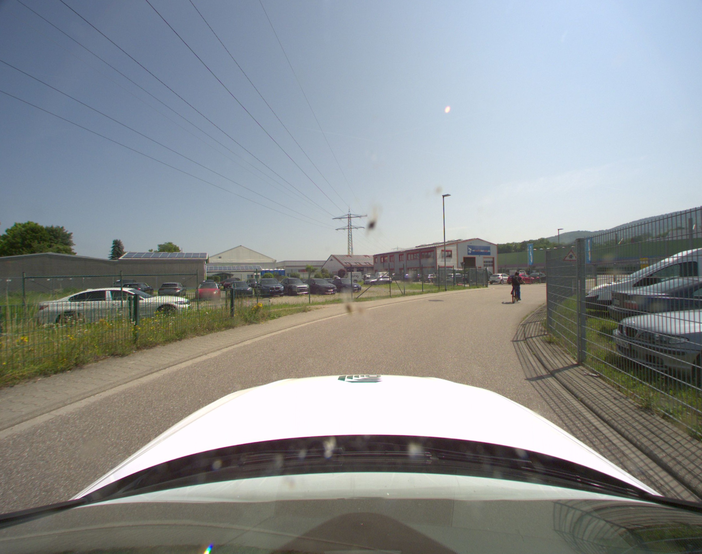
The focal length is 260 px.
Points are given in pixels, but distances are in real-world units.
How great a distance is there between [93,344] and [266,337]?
3046 mm

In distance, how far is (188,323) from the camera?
6.38 m

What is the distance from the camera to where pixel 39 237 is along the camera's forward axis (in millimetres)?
58784

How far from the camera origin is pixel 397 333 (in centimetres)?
682

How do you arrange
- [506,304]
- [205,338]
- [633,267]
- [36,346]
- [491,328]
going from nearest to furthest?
[633,267], [36,346], [205,338], [491,328], [506,304]

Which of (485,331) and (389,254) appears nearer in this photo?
(485,331)

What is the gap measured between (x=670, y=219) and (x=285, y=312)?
9.87 m

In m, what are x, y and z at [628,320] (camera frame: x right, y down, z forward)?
(3.36, 0.55, 3.24)

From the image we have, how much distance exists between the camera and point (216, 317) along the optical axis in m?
7.31

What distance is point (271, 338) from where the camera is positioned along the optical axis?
20.7 feet

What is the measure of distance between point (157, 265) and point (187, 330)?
39318 millimetres

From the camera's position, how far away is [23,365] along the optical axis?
3841 millimetres

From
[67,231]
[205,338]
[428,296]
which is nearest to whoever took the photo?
[205,338]

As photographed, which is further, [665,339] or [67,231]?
[67,231]

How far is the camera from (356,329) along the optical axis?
7.32m

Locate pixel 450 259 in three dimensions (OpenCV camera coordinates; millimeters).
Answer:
(19394, -3219, 53735)

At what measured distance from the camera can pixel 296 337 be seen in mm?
6466

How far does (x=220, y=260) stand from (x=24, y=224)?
44.6 metres

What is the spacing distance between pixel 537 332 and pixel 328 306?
8.15m

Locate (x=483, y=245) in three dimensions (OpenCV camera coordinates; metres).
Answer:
(28.37, -6.61, 58.69)

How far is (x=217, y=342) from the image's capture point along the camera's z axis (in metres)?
5.81

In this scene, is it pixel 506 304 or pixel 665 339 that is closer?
pixel 665 339

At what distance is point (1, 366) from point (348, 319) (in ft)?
23.0
